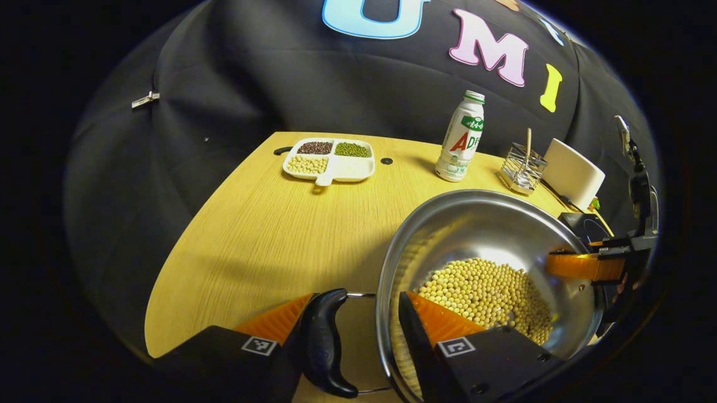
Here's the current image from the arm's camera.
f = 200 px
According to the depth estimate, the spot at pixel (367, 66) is 44.6 cm from the camera.
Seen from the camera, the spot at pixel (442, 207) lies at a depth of 17.8 cm.
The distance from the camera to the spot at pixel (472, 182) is 37.5 cm.
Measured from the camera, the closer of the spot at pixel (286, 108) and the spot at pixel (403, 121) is the spot at pixel (286, 108).
